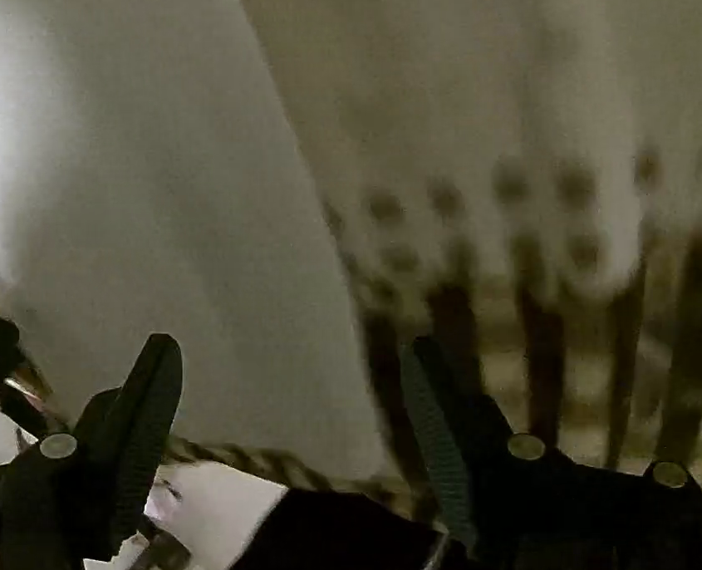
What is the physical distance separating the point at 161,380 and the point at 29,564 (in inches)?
2.11

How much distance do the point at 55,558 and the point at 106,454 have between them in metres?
0.025

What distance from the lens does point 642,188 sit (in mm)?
91

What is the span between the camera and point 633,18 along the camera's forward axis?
0.072m

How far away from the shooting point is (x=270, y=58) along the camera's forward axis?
108mm

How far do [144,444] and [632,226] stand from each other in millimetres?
106

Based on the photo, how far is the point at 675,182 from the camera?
87mm

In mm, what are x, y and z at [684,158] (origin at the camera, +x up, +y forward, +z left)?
(22, 83, -66)

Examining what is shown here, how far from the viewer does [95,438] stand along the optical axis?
77mm

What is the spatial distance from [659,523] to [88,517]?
0.270 ft

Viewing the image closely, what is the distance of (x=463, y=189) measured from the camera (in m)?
0.110

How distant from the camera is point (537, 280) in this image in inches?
4.56

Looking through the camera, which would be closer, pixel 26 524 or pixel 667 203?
pixel 26 524

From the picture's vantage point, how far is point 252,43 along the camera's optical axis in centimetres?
10.7

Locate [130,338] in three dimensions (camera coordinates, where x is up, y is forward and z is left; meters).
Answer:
(-0.026, 0.219, 0.100)

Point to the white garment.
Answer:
(62,50)
